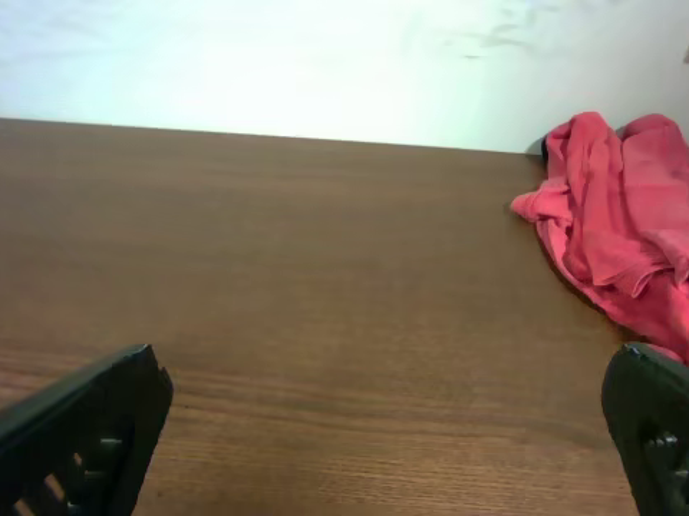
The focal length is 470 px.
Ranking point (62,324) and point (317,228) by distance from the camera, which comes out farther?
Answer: Point (317,228)
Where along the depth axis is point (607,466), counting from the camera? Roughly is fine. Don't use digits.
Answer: Twenty-six centimetres
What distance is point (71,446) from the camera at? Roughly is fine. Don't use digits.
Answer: Seven centimetres
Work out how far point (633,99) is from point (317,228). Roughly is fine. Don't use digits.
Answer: Forty-three centimetres
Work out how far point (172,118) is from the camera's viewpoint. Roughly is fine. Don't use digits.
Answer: Sixty-two centimetres
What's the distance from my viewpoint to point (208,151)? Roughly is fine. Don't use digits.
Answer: Sixty-two centimetres
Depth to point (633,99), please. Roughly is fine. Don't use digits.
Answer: Fifty-four centimetres
